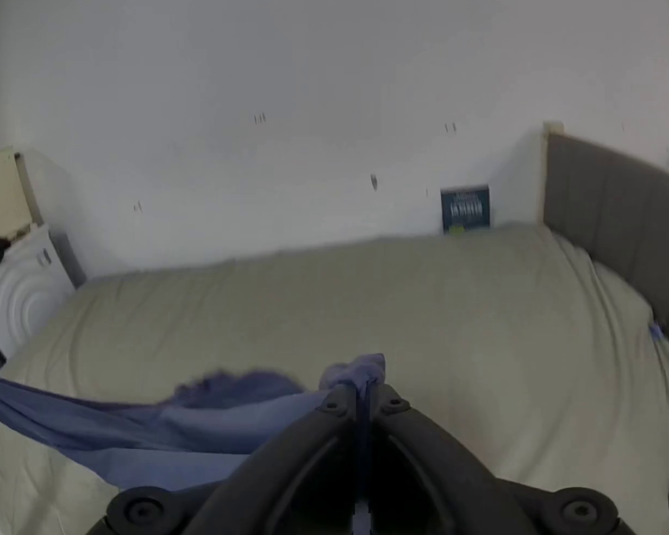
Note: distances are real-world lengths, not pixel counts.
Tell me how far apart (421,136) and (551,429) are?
0.886m

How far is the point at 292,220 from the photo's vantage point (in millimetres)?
1103

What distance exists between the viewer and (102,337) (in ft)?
2.557

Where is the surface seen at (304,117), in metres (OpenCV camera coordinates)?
(-0.106, -0.483, 0.921)

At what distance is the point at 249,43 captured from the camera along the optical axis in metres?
0.804

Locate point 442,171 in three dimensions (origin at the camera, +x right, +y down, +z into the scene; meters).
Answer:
(0.360, -0.323, 0.964)

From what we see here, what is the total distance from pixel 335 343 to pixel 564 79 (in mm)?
1128

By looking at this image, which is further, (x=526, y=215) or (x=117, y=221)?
(x=117, y=221)

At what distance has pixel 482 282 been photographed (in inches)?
26.40

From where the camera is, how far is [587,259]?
59.1cm

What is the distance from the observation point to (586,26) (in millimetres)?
600

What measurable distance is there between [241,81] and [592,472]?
1.268 m

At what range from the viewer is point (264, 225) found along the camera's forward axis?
1.124 meters

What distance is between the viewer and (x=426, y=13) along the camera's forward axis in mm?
708

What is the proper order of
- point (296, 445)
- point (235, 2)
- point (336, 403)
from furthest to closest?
point (235, 2) → point (336, 403) → point (296, 445)

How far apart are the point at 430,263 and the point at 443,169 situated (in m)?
0.371

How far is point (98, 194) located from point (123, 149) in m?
0.287

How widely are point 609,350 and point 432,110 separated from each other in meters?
0.833

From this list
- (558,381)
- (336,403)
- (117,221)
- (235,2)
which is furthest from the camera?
(117,221)

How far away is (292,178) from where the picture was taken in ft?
3.372

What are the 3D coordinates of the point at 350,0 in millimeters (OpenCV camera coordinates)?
(28, -820, 712)

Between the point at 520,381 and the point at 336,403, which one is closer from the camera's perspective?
the point at 336,403

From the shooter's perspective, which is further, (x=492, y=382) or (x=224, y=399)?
(x=224, y=399)
